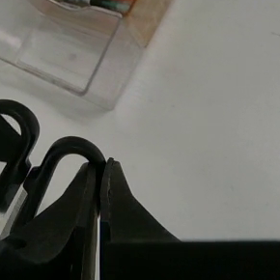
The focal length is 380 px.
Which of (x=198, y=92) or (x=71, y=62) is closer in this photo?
(x=198, y=92)

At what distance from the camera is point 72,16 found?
429 millimetres

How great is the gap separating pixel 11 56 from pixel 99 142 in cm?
16.7

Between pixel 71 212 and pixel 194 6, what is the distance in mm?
343

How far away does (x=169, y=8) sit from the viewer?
1.308 feet

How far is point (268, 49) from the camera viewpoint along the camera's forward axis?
353 millimetres

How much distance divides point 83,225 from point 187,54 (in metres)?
0.315

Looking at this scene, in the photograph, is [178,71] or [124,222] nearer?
[124,222]

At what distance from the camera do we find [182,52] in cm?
37.9

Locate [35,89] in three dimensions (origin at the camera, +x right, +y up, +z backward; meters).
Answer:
(-0.119, 0.058, -0.426)

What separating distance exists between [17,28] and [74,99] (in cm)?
12.3

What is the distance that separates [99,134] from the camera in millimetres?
384

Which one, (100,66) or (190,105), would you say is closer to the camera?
(100,66)

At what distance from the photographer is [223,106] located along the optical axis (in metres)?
0.352

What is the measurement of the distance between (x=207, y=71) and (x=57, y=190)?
188 mm

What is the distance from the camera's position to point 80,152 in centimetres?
14.3

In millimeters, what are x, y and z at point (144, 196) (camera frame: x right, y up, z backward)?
(4, -51, -352)

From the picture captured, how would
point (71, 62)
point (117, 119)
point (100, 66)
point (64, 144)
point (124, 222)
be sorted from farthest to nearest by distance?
point (71, 62) → point (117, 119) → point (100, 66) → point (64, 144) → point (124, 222)

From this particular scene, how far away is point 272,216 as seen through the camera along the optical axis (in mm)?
315

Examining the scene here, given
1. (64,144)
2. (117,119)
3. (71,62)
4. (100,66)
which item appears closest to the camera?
(64,144)

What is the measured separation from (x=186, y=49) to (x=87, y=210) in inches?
12.19

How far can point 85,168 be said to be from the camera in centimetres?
13.5

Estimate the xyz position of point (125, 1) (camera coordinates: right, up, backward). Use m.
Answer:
(-0.016, 0.150, -0.407)
